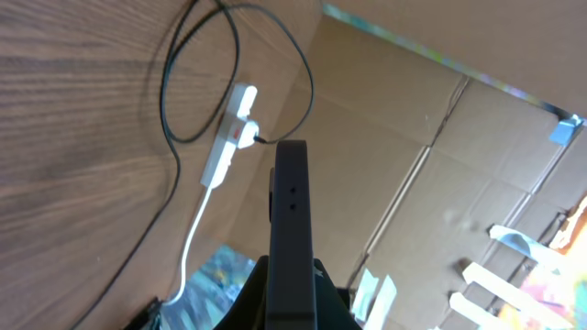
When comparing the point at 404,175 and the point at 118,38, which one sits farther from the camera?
the point at 404,175

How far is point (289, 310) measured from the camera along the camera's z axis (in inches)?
2.58

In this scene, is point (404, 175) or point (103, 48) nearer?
point (103, 48)

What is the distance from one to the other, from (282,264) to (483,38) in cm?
68.5

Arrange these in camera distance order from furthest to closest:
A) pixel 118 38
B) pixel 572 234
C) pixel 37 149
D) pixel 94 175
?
1. pixel 572 234
2. pixel 94 175
3. pixel 118 38
4. pixel 37 149

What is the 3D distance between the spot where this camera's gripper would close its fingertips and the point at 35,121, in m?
0.239

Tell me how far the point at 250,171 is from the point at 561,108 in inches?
33.29

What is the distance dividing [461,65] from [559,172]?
15.47 inches

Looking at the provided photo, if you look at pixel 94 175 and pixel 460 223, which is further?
pixel 460 223

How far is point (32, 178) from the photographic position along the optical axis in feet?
0.785

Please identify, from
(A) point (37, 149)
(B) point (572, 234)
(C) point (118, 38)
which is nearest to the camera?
(A) point (37, 149)

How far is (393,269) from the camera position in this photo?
0.938 meters

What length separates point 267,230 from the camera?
39.29 inches

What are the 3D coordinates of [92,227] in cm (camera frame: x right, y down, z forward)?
(-23.0, 7.1, 33.6)

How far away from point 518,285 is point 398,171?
0.483 metres

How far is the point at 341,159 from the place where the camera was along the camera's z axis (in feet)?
2.995

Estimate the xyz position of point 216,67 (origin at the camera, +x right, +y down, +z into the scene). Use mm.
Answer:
(-113, -143, 433)

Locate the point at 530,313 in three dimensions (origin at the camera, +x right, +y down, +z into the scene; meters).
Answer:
(0.697, 0.438, 0.871)

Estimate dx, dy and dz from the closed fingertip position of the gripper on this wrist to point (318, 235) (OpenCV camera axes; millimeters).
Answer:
(79, 192, 872)

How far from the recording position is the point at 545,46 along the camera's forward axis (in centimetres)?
50.0

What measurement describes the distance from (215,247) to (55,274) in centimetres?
62.9

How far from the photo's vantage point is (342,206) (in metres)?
0.936

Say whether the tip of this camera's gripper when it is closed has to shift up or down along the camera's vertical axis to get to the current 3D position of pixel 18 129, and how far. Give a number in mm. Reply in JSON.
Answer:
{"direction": "up", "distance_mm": 59}

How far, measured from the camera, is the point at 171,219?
0.527m

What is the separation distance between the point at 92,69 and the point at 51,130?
0.059m

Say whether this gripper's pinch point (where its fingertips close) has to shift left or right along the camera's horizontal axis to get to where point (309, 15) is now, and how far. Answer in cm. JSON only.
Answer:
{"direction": "right", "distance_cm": 3.8}

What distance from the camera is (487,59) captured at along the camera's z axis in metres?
0.664
